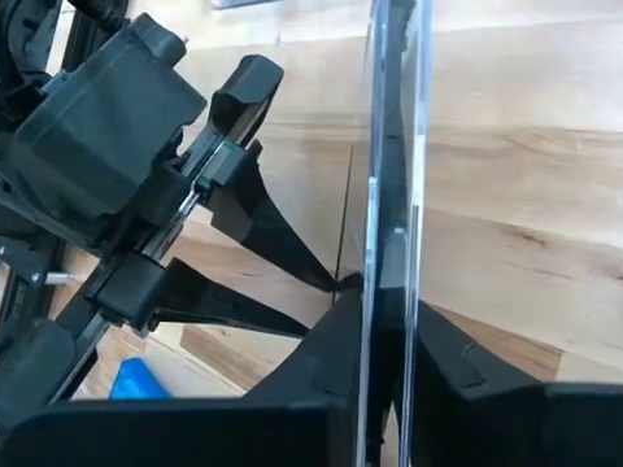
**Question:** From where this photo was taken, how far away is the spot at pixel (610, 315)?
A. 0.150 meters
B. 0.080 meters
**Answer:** A. 0.150 meters

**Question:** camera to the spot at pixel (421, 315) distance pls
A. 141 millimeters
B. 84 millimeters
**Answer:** B. 84 millimeters

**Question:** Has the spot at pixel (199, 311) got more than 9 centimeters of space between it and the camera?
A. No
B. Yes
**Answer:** B. Yes

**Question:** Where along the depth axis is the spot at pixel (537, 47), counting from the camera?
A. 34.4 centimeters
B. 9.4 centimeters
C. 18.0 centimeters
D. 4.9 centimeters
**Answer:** C. 18.0 centimeters

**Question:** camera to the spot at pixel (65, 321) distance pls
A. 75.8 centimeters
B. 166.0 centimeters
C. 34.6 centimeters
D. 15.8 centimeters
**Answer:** D. 15.8 centimeters

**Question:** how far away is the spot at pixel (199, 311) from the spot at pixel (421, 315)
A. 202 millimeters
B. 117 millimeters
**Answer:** B. 117 millimeters

